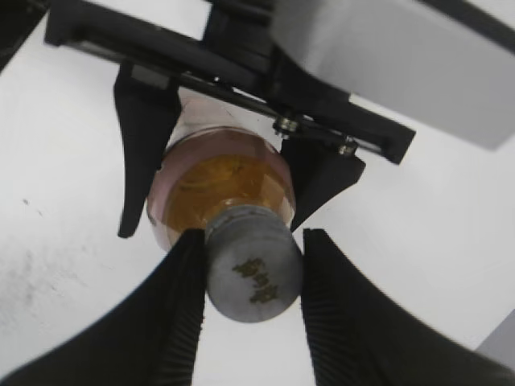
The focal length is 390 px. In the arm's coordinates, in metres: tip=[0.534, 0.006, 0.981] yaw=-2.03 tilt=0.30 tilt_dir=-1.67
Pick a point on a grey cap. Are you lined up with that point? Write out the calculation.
Grey cap: at (253, 273)
Where the gripper would land: (255, 260)
Gap right in the image ≈ -0.004 m
Gap up in the image ≈ 0.004 m
Image right, in the arm's axes = (cos(yaw), sin(yaw)) = (cos(-2.03), sin(-2.03)) = (-0.443, -0.896)
Image up, in the arm's axes = (-sin(yaw), cos(yaw)) = (0.896, -0.443)
Move = gap right · image right + gap up · image up = -0.004 · (-0.443, -0.896) + 0.004 · (0.896, -0.443) = (0.005, 0.002) m
Target = tip + move = (0.534, 0.006) + (0.005, 0.002) = (0.539, 0.008) m
Length of the move = √(0.005² + 0.002²) = 0.005 m
Lined up (within 0.02 m)? 0.005 < 0.02, so yes
